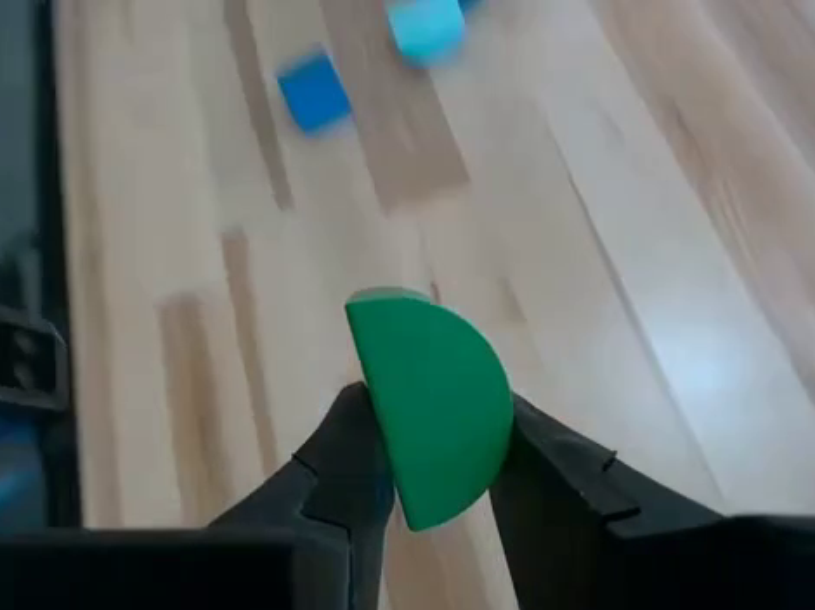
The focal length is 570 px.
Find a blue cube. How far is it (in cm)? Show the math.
Pixel: (318, 104)
Endpoints: (298, 62), (328, 123)
Span in the image = sqrt((328 - 298)^2 + (123 - 62)^2) = 68 px
Physical span ≈ 3.6 cm
Distance = focal length * physical span / span in the image = 570 * 3.6 / 68 = 30.2 cm
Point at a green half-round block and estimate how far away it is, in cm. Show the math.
Pixel: (434, 373)
Endpoints: (410, 291), (472, 503)
Span in the image = sqrt((472 - 410)^2 + (503 - 291)^2) = 221 px
Physical span ≈ 3.5 cm
Distance = focal length * physical span / span in the image = 570 * 3.5 / 221 = 9.0 cm
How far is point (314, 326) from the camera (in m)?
0.271
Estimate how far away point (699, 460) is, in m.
0.210
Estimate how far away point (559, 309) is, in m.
0.242
